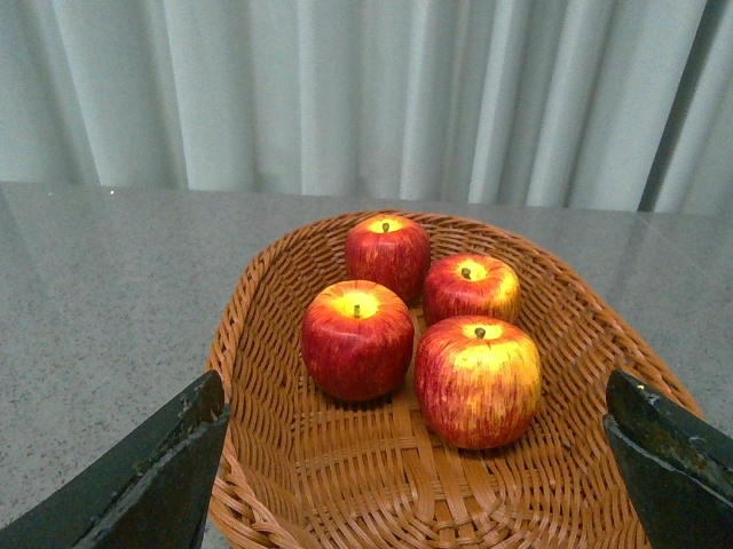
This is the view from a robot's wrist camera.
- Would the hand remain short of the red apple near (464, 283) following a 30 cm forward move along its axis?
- No.
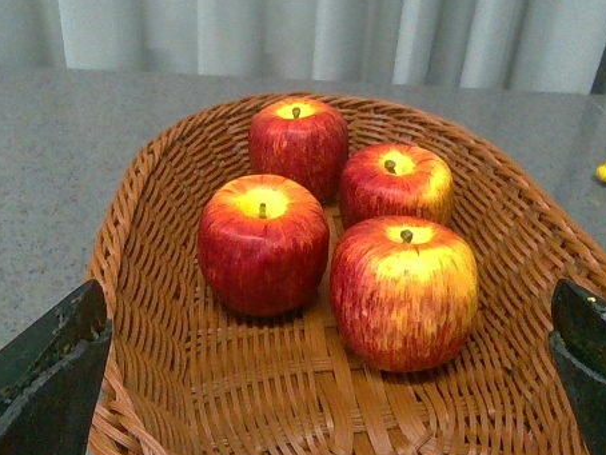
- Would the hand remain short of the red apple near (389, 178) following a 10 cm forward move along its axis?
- Yes.
